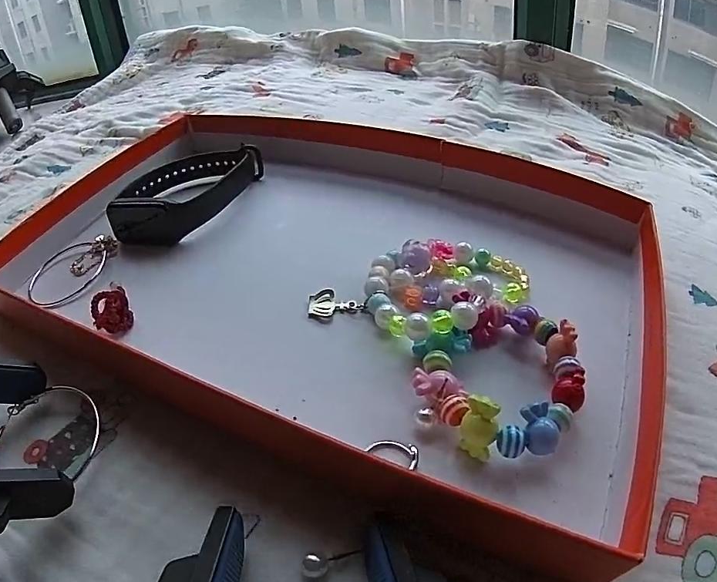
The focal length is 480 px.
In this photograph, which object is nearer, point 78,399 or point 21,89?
point 78,399

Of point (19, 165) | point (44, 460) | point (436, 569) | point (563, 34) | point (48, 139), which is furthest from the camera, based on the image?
point (48, 139)

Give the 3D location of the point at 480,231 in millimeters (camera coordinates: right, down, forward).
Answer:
(61, -31, 231)

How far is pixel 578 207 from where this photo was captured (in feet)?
0.755

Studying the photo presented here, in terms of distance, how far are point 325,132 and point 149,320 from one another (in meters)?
0.159

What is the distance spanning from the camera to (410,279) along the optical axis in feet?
0.629

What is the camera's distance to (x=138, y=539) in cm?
11.5

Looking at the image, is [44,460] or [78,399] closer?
[44,460]

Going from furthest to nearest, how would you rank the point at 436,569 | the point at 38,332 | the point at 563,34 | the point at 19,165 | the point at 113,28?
the point at 113,28, the point at 563,34, the point at 19,165, the point at 38,332, the point at 436,569

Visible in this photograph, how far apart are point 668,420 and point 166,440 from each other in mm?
183

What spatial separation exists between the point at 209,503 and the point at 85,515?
4.3 cm

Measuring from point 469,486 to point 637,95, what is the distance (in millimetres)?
408

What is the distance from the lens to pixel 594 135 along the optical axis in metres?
0.336

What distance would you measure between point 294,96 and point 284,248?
233 mm

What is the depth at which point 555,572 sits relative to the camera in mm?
102

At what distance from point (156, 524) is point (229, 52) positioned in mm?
537

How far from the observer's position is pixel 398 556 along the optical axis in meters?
0.089

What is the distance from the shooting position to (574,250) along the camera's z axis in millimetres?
223

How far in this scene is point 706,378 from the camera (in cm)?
16.2

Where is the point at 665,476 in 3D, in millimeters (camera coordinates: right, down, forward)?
(109, 56, 130)

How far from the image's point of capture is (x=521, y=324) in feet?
0.544

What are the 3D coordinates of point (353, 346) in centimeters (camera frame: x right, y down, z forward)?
(-0.2, 2.0, 17.3)

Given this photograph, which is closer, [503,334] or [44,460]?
[44,460]
